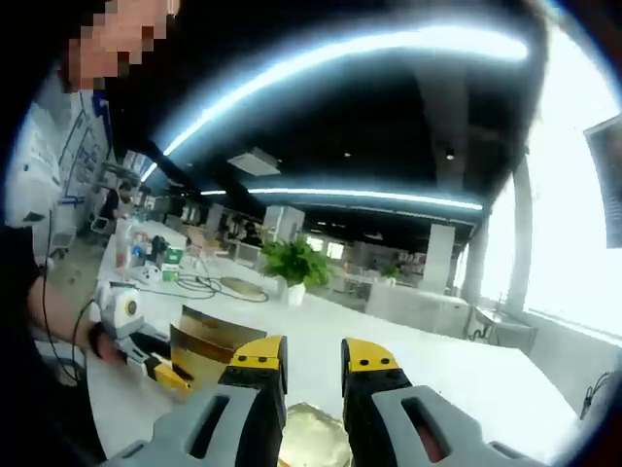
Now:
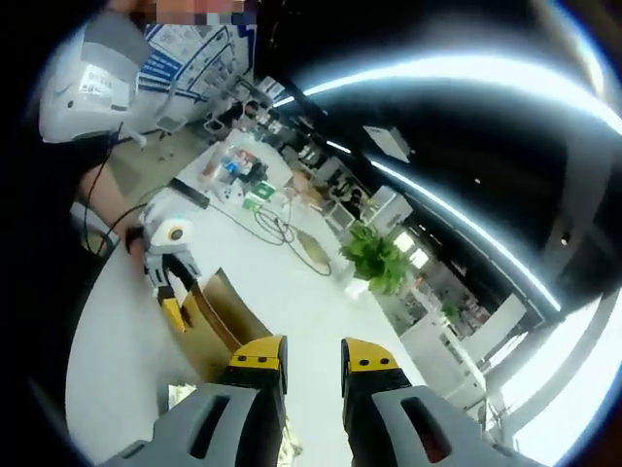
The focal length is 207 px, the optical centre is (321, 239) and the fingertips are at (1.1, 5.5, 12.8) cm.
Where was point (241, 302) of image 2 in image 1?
[217, 322]
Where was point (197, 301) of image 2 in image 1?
[183, 344]
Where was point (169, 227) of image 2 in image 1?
[124, 299]
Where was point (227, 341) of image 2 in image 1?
[223, 357]
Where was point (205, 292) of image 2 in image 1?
[184, 329]
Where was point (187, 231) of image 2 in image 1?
[138, 301]
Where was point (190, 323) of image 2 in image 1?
[188, 376]
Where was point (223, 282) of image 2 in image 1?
[193, 317]
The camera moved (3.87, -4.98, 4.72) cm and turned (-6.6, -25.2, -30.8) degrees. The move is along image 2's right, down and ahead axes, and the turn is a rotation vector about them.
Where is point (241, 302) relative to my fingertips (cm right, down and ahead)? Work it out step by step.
Same point in image 1: (217, 322)
Lens distortion: too large to triangulate
Depth ≈ 21.5 cm
Right of the camera ≈ -9.2 cm
Down from the camera ≈ 7.2 cm
From the fingertips = (right, down, depth) - fingertips = (-9.2, 7.2, 21.5) - (1.1, 5.5, 12.8) = (-10.3, 1.7, 8.7) cm
Would the fingertips close on that exact spot? no
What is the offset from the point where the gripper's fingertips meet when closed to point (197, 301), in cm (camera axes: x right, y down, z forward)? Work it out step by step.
Same point in image 1: (183, 344)
Lens distortion: too large to triangulate
Depth ≈ 20.7 cm
Right of the camera ≈ -14.9 cm
Down from the camera ≈ 7.4 cm
From the fingertips = (right, down, depth) - fingertips = (-14.9, 7.4, 20.7) - (1.1, 5.5, 12.8) = (-16.0, 1.9, 7.9) cm
Would the fingertips close on that exact spot? no
